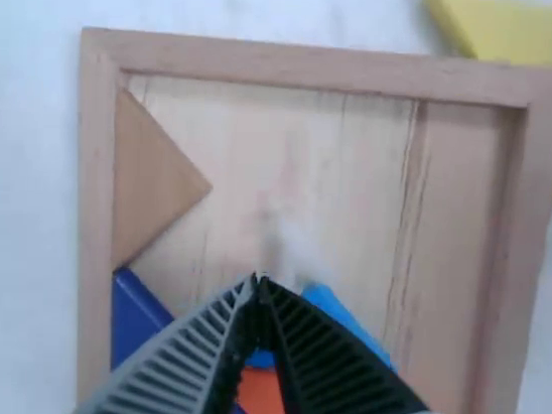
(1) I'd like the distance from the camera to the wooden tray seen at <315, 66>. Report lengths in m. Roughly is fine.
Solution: 0.13 m
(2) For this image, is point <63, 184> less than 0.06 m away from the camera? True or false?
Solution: false
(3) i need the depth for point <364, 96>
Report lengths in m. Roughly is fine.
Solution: 0.13 m
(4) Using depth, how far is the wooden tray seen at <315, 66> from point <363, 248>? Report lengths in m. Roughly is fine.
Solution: 0.05 m
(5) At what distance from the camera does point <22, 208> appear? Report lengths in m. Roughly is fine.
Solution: 0.14 m
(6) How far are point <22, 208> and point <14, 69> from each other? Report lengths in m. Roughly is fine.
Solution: 0.04 m
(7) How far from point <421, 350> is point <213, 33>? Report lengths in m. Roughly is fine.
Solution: 0.11 m
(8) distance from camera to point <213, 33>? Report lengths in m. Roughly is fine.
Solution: 0.13 m
